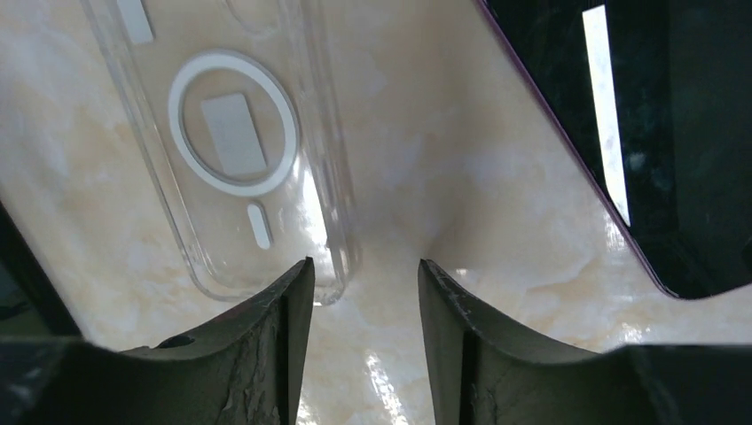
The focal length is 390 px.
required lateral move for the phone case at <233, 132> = left
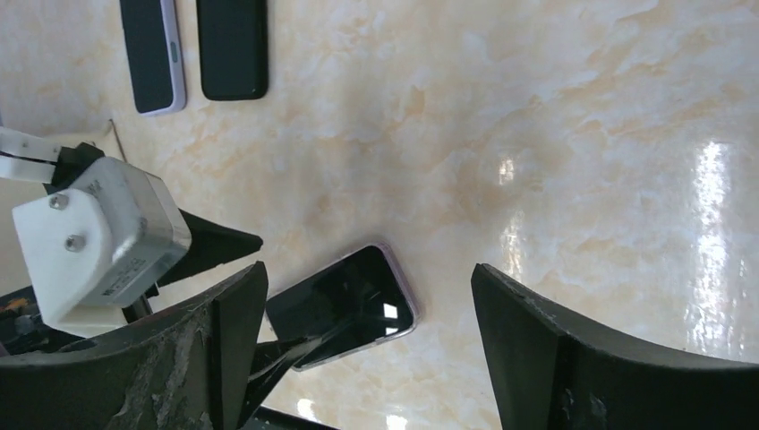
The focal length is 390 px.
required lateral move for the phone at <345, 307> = left
